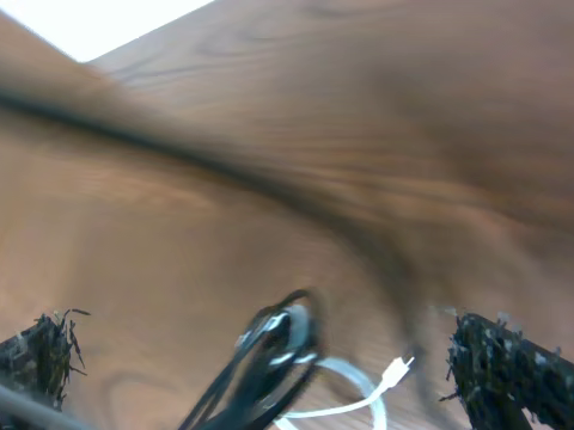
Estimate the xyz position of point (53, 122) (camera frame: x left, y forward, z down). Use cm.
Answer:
(55.0, 86.1, -21.9)

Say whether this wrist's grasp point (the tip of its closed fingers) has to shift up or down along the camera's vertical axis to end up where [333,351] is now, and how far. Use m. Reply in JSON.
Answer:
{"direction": "down", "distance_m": 0.061}

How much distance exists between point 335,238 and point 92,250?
15.37 inches

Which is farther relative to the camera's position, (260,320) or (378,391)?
(260,320)

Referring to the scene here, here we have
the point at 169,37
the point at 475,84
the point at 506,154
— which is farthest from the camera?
the point at 169,37

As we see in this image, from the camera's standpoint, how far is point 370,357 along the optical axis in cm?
26.0

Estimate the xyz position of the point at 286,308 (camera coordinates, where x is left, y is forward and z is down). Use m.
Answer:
(0.001, 0.310, 0.075)

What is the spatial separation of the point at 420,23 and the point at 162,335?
0.376m

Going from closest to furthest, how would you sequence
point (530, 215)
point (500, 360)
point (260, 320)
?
point (500, 360) → point (530, 215) → point (260, 320)

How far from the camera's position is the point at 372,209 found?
0.300 metres

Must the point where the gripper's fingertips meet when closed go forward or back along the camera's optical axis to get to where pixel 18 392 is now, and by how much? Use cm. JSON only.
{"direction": "back", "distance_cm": 2.2}

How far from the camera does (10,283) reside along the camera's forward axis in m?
0.674

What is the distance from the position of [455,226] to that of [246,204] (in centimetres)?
19.2

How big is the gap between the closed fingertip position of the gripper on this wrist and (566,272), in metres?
0.200

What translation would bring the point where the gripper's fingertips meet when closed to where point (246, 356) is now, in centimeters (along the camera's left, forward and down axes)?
(2.4, 22.0, 8.1)

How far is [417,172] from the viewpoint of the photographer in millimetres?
290

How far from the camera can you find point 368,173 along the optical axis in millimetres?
314

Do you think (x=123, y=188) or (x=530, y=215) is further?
(x=123, y=188)

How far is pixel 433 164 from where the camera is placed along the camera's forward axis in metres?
0.286

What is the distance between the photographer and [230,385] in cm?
31.3

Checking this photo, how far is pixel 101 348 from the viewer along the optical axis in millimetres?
436

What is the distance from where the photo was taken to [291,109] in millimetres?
396

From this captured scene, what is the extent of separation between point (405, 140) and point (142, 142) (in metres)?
0.404

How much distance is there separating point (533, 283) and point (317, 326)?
138 millimetres

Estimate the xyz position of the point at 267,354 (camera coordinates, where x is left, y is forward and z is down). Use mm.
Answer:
(16, 303, 109)

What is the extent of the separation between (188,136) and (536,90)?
1.212ft

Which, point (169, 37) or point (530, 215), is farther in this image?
point (169, 37)
